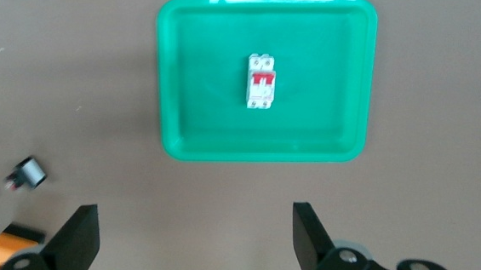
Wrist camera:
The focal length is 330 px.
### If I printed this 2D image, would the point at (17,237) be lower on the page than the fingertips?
Yes

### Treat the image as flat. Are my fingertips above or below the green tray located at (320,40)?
Below

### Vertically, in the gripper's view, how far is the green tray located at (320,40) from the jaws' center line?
Up 9.5 centimetres

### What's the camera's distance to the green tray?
52.1 centimetres

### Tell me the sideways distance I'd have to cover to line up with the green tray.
Right 17.7 centimetres

